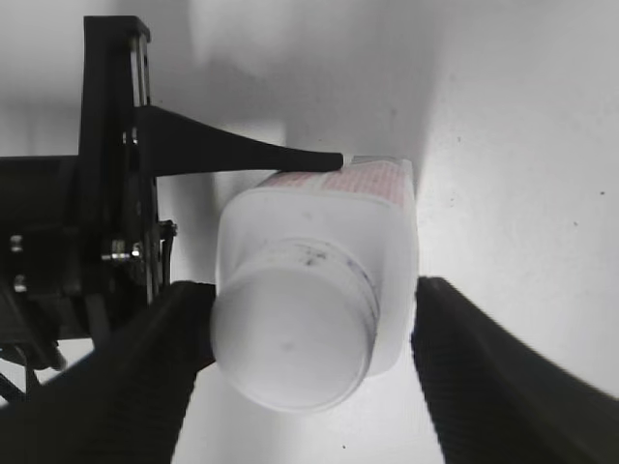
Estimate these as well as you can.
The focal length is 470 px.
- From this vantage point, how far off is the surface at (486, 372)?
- 7.9 cm
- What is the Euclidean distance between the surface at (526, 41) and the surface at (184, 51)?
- 14.6 cm
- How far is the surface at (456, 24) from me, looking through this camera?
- 19.2 cm
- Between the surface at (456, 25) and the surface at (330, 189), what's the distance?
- 10.5 cm
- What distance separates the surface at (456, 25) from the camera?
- 19.2 cm
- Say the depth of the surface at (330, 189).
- 13.3 cm
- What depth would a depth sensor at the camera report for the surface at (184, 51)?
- 21.7 cm
